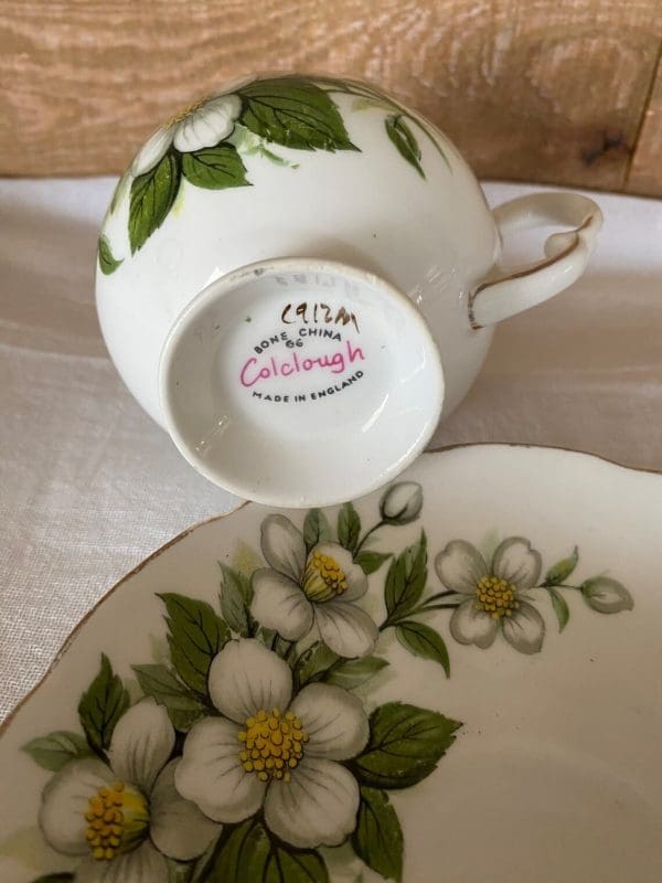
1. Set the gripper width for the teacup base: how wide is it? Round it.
2 inches
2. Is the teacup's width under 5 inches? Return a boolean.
true
